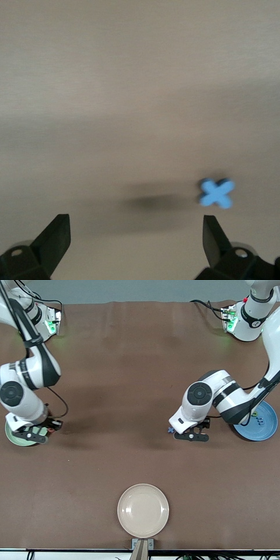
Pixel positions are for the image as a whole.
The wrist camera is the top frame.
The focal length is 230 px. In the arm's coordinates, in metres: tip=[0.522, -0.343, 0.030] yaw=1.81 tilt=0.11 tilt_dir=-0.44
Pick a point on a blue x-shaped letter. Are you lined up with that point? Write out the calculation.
Blue x-shaped letter: at (216, 193)
Going straight down, the gripper lands at: (141, 205)
Offset right in the picture ≈ 0.063 m
Offset up in the picture ≈ 0.014 m
Picture right, in the arm's axes = (cos(yaw), sin(yaw)) = (cos(1.81), sin(1.81)) = (-0.237, 0.972)
Picture up, in the arm's axes = (-sin(yaw), cos(yaw)) = (-0.972, -0.237)
Move = offset right × picture right + offset up × picture up = 0.063 × (-0.237, 0.972) + 0.014 × (-0.972, -0.237) = (-0.029, 0.058) m
Goal = tip + move = (0.522, -0.343) + (-0.029, 0.058) = (0.493, -0.285) m
Length of the move = √((-0.029)² + 0.058²) = 0.065 m
Lined up (within 0.02 m)? 0.065 ≥ 0.02, so no
